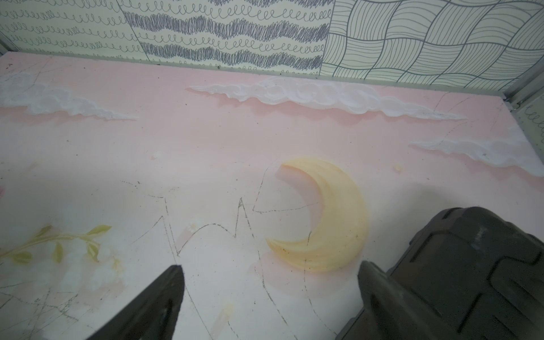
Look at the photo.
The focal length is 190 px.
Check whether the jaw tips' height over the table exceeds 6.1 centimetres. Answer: yes
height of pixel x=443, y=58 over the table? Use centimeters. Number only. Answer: 3.7
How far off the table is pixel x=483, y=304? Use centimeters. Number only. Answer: 7.8
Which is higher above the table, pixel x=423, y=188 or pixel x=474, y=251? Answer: pixel x=474, y=251
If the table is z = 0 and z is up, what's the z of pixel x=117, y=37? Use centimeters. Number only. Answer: 3.3
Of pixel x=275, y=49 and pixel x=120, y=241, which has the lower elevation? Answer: pixel x=120, y=241
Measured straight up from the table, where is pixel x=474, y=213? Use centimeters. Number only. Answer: 7.5
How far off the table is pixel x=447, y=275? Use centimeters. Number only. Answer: 7.6
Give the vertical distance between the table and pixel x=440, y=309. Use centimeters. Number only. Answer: 7.7
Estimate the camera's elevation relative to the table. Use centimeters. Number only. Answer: 25.4
